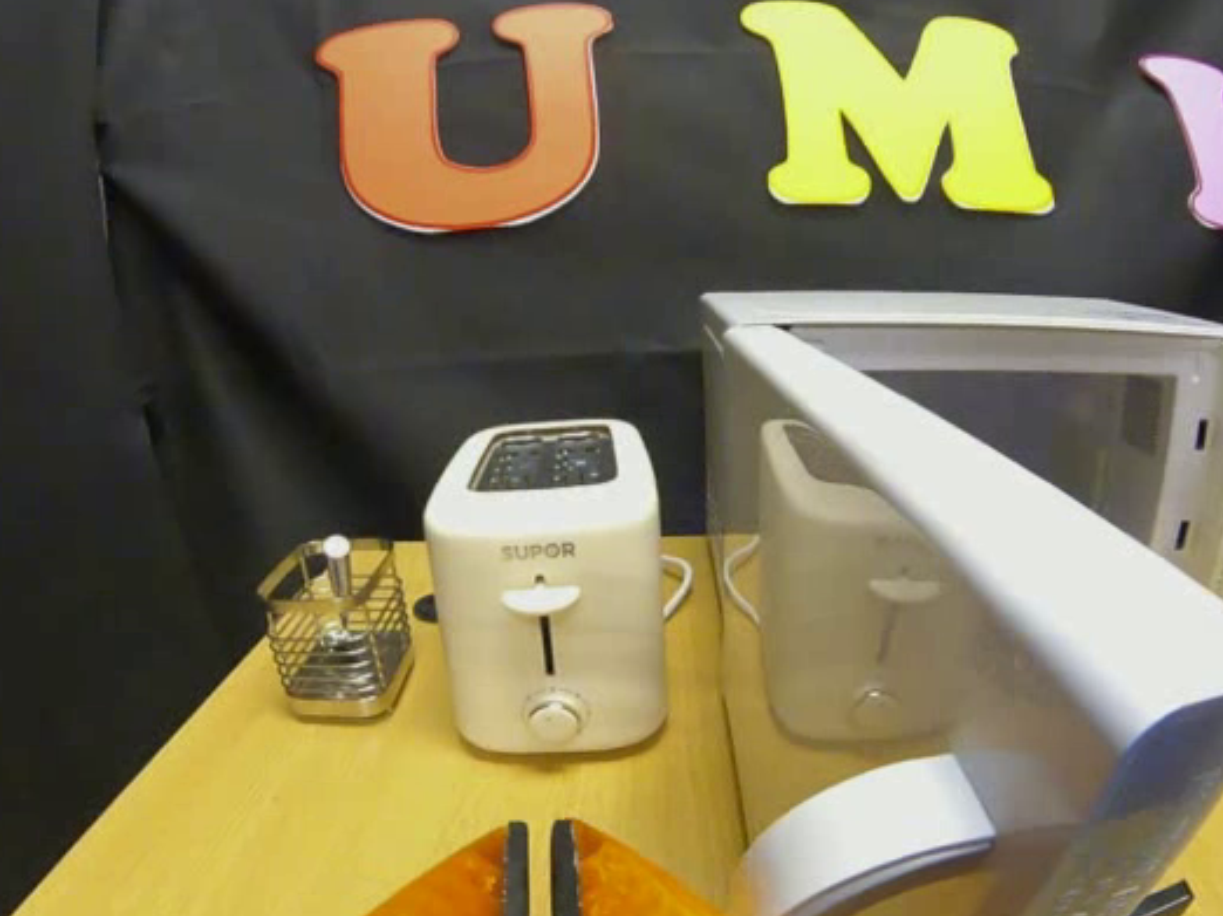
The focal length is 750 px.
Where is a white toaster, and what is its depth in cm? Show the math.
Position in the image: (537, 521)
Edge pixels: (433, 595), (660, 580)
Size in the image = √((660 − 433)² + (595 − 580)²) = 227 px
Real size ≈ 10.7 cm
Depth = focal length × real size / size in the image = 750 × 10.7 / 227 = 35.4 cm
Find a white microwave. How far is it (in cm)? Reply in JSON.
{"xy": [1142, 404], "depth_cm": 37.4}
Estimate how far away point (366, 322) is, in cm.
68.5
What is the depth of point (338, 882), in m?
0.293
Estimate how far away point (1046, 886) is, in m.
0.075
